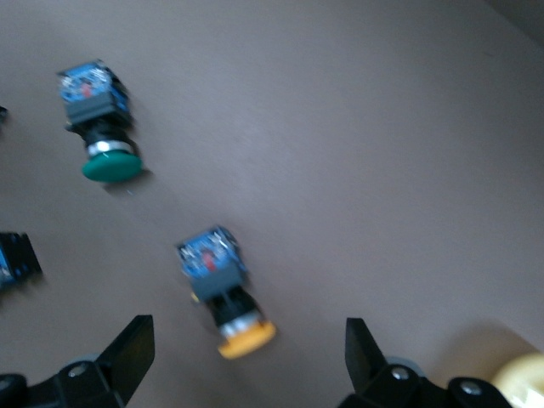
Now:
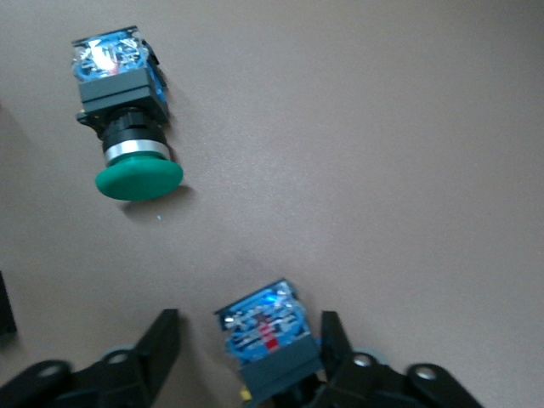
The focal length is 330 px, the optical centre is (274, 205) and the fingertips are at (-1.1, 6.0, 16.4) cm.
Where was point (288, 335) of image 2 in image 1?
[223, 263]
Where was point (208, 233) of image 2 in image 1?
[164, 201]
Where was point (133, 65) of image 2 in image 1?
[100, 89]
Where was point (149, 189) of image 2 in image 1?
[119, 174]
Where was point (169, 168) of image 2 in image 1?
[131, 160]
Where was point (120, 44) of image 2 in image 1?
[90, 73]
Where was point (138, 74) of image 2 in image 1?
[104, 95]
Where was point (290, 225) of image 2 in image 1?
[225, 192]
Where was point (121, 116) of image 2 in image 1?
[95, 125]
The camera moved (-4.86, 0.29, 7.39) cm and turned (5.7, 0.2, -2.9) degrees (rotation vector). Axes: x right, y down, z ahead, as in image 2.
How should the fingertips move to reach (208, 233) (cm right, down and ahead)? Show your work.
Same point in image 1: (164, 201)
Lens distortion: small
With the camera's turn undone = (164, 201) rotated by (-5.7, -0.2, 2.9) degrees = (162, 228)
Parallax in x = 162 - 208 = -46 px
Pixels from centre = 162 - 274 = -112 px
Depth = (focal length * move right - pixels from centre * move ahead) / parallax = (330 * (-4.86) - (-112) * 7.39) / (-46) = (-1603.8 - (-827.68)) / (-46) = -776.12 / (-46) = 16.9 cm
Right of the camera = (x - centre x) * depth / focal length = (208 - 274) * 16.9 / 330 = -3.4 cm
Down from the camera = (y - centre y) * depth / focal length = (233 - 205) * 16.9 / 330 = 1.4 cm
Offset = (right, down, depth) - fingertips = (-3.4, 1.4, 16.9) - (-1.1, 6.0, 16.4) = (-2.3, -4.6, 0.5) cm
Between the fingers? no
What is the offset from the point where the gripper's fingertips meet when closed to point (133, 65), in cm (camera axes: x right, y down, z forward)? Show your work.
Same point in image 1: (100, 89)
Lens distortion: small
With the camera's turn undone = (100, 89) rotated by (-5.7, -0.2, 2.9) degrees = (109, 116)
Parallax in y = 116 - 65 = 51 px
Pixels from centre = 116 - 205 = -89 px
Depth = (focal length * move down - pixels from centre * move ahead) / parallax = (330 * 0.29 - (-89) * 7.39) / 51 = (95.7 - (-657.71)) / 51 = 753.41 / 51 = 14.8 cm
Right of the camera = (x - centre x) * depth / focal length = (133 - 274) * 14.8 / 330 = -6.3 cm
Down from the camera = (y - centre y) * depth / focal length = (65 - 205) * 14.8 / 330 = -6.3 cm
Offset = (right, down, depth) - fingertips = (-6.3, -6.3, 14.8) - (-1.1, 6.0, 16.4) = (-5.2, -12.3, -1.6) cm
Between the fingers? no
